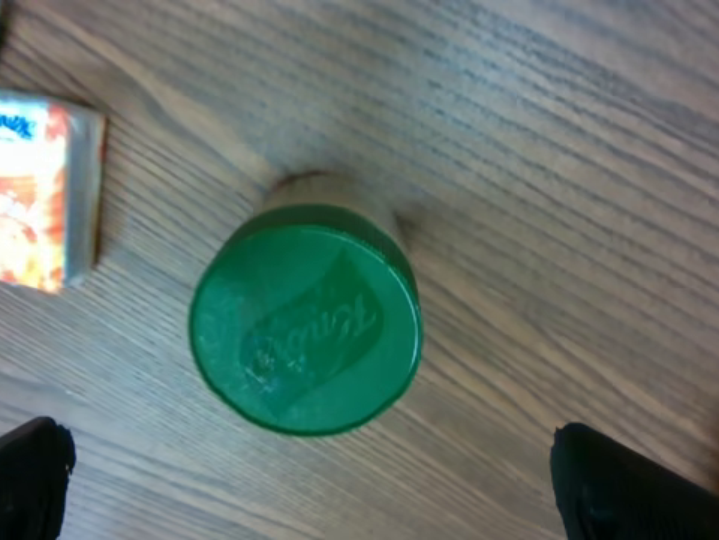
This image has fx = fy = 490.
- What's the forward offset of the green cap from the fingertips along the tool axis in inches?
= 1.6
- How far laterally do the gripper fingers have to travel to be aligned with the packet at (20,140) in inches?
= 4.4 to the left
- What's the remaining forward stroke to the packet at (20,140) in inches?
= 4.2
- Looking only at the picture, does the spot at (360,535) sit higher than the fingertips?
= no
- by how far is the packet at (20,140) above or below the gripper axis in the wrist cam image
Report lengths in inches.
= 1.6 up
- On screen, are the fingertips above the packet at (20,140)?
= no
